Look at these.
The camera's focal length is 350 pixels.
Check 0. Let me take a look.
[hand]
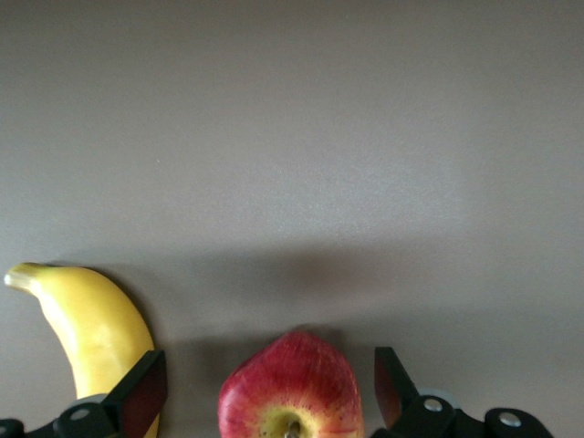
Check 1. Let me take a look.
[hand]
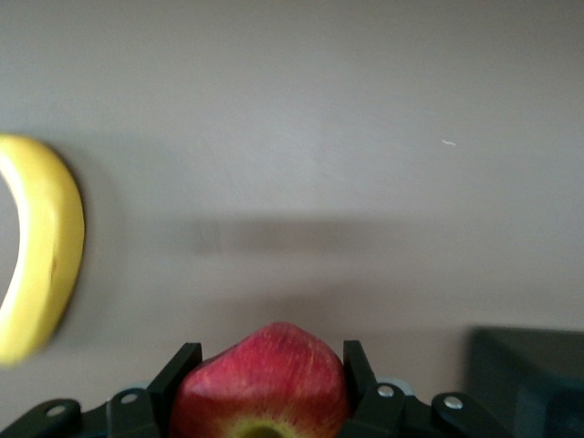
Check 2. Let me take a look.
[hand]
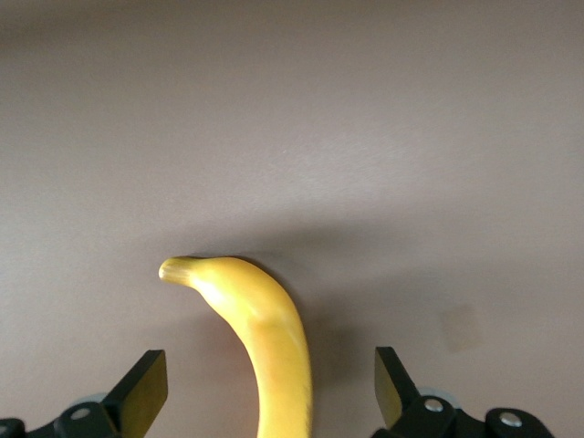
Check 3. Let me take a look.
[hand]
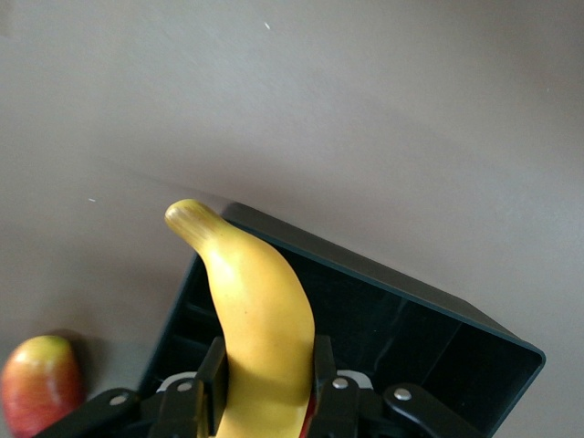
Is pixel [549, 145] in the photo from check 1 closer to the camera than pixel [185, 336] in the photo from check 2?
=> no
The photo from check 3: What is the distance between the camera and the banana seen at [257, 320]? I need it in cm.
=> approx. 13.8 cm
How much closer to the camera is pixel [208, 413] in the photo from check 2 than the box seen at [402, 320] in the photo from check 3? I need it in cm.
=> 15.8 cm
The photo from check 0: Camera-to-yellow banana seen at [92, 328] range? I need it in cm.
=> approx. 19.1 cm
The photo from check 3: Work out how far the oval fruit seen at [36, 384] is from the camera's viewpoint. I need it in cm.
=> approx. 33.4 cm
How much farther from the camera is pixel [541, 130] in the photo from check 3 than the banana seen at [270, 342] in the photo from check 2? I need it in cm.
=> 14.8 cm
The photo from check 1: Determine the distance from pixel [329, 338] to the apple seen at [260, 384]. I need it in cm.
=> approx. 19.7 cm
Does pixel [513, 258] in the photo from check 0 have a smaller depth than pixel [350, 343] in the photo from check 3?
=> yes
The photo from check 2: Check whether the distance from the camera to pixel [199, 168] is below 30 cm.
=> yes
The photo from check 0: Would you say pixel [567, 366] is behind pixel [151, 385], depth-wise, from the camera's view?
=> yes
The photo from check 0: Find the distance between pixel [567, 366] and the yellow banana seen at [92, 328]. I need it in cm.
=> approx. 26.8 cm
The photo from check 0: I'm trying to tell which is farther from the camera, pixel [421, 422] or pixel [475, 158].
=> pixel [475, 158]
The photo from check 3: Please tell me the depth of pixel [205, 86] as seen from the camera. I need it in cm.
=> approx. 31.5 cm
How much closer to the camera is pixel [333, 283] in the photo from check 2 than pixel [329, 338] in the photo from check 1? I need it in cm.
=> 6.9 cm
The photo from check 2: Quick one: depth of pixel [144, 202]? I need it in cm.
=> approx. 24.2 cm
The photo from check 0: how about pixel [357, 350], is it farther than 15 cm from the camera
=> yes
